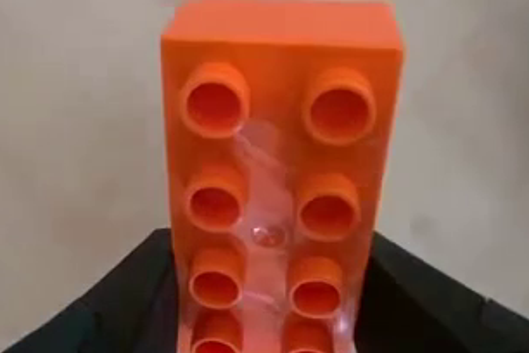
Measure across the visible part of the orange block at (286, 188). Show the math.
Real span ≈ 3.0 cm
Endpoints: (169, 185), (378, 191)
Apparent span = √((378 - 169)² + (191 - 185)²) = 209 px
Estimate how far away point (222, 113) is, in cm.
7.4
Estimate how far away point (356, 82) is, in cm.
7.0
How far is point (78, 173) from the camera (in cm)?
21.9
